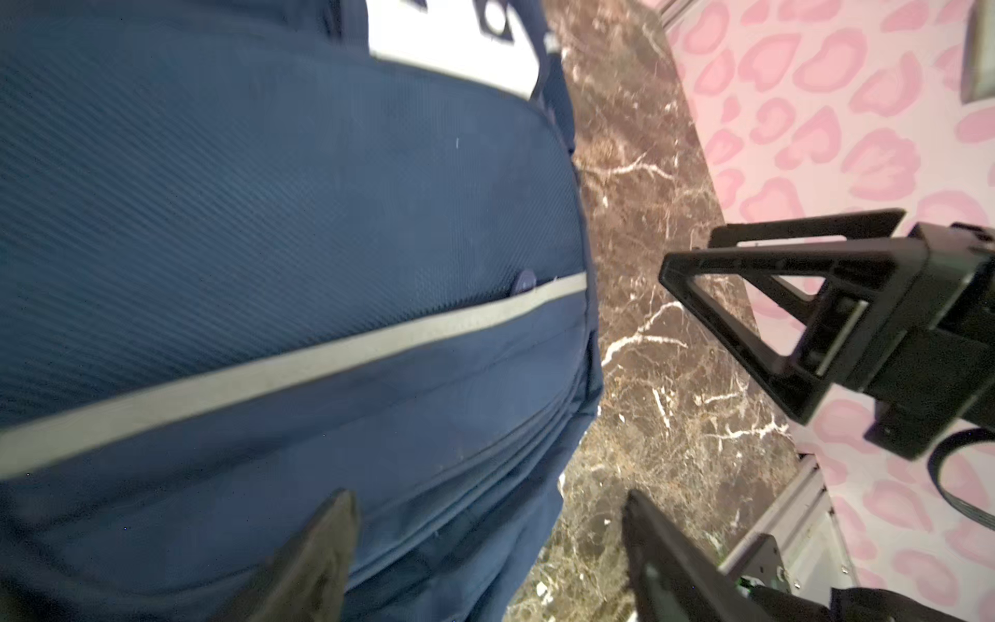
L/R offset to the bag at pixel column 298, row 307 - 64 mm to the left.
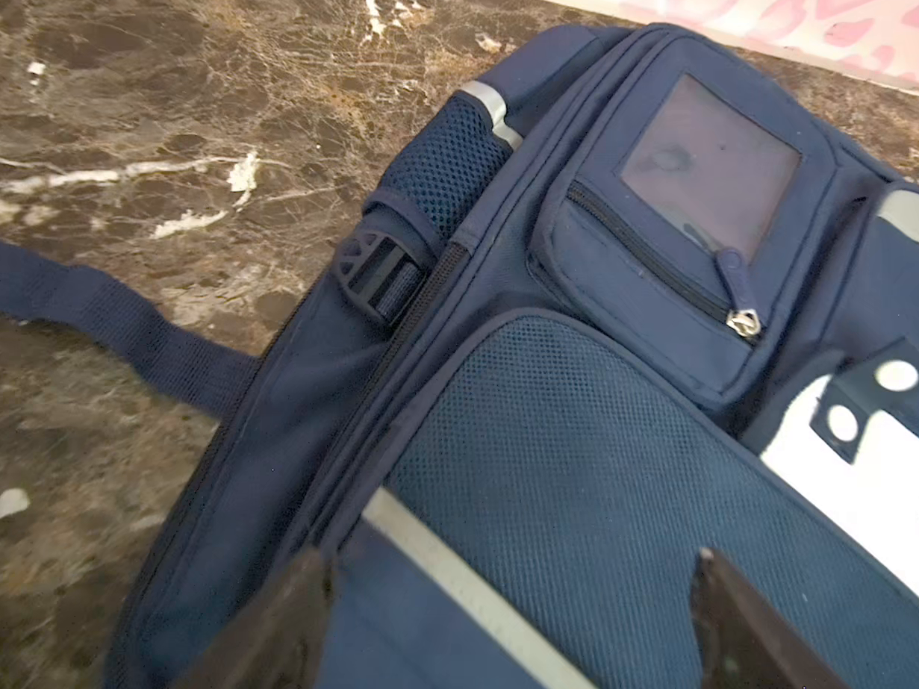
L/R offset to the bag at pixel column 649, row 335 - 62 mm to the right.
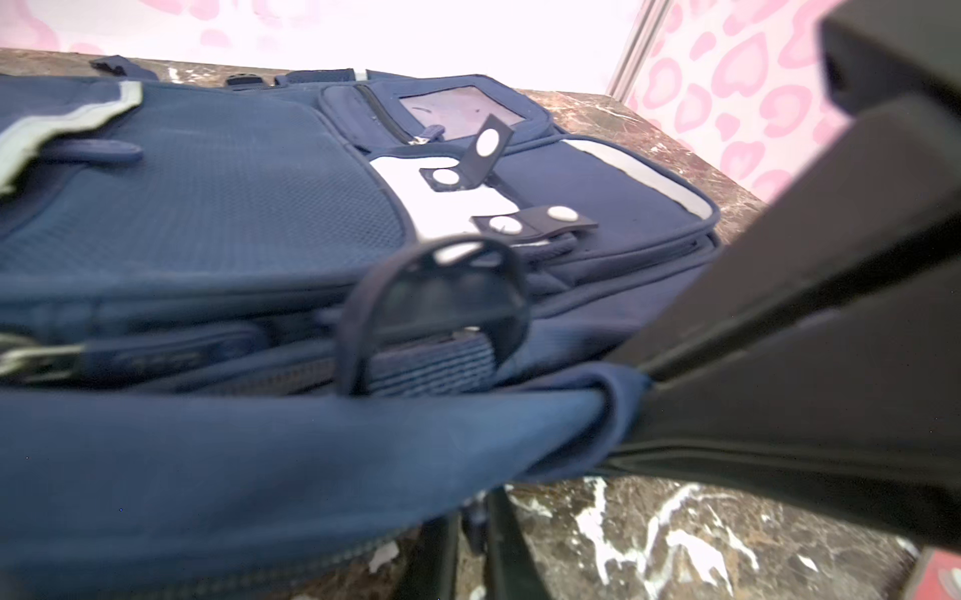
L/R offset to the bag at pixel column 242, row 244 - 62 mm to the left.
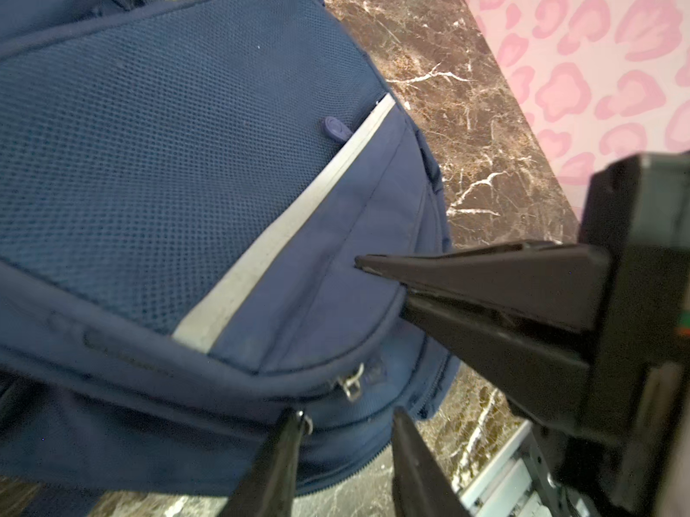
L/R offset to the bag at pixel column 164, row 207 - 60 mm to the left.
